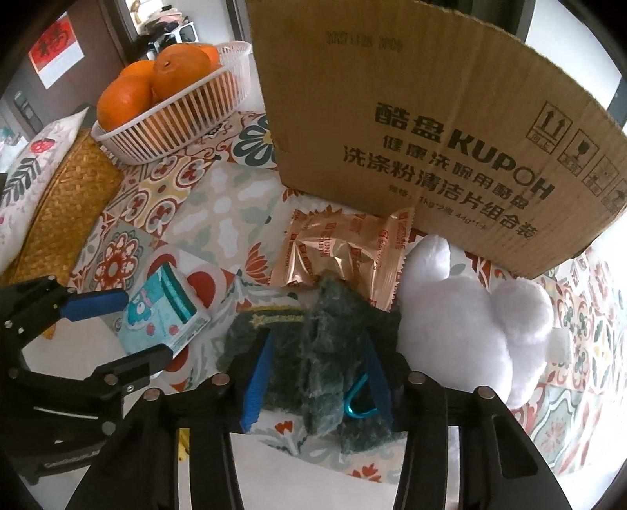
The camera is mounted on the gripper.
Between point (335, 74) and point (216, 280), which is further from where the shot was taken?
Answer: Point (216, 280)
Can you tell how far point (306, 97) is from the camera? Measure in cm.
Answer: ~10.1 cm
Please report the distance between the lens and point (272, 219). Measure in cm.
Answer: ~18.5 cm
